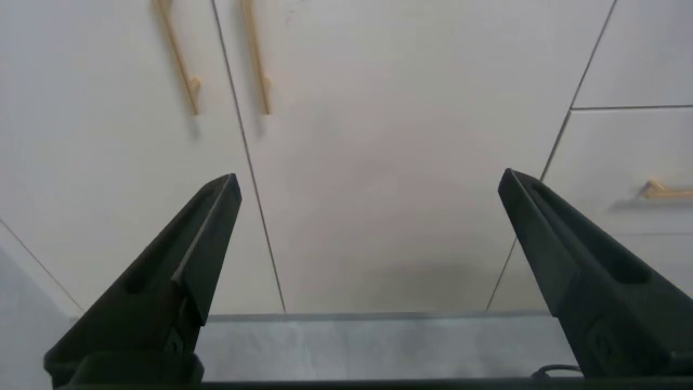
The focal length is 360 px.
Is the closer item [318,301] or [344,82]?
[344,82]

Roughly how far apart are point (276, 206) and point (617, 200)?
0.501 meters

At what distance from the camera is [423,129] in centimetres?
43.4

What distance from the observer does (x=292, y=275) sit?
0.633 meters

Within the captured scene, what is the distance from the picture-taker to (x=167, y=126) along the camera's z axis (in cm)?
42.8

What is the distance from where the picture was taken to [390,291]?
0.669 m

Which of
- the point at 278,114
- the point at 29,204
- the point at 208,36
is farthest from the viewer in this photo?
the point at 29,204

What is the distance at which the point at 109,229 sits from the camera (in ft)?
1.796

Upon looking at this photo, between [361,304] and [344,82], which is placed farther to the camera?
[361,304]

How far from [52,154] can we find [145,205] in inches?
4.93

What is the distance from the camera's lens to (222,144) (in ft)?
1.464

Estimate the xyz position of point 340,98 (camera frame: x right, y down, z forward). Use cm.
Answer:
(-0.5, -11.6, 40.5)

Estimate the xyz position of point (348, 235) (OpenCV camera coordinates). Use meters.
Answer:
(0.005, 0.057, 0.562)

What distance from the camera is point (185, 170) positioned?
473mm

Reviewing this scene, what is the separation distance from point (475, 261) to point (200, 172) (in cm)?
46.1

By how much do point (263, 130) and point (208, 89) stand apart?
76 millimetres

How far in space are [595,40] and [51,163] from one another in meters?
0.664

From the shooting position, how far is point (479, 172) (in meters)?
0.479

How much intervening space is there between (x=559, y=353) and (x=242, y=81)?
0.823 meters

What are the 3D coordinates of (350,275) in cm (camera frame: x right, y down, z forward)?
(1.0, 13.6, 63.3)

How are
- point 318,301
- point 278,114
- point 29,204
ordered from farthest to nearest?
point 318,301, point 29,204, point 278,114

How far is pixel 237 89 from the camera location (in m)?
0.396
